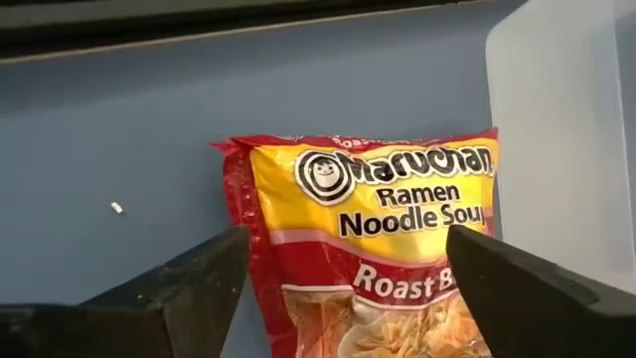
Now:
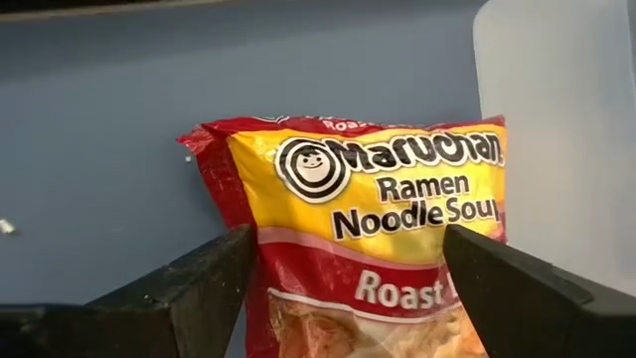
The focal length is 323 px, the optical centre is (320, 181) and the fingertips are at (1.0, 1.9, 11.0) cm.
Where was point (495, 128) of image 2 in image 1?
[487, 142]
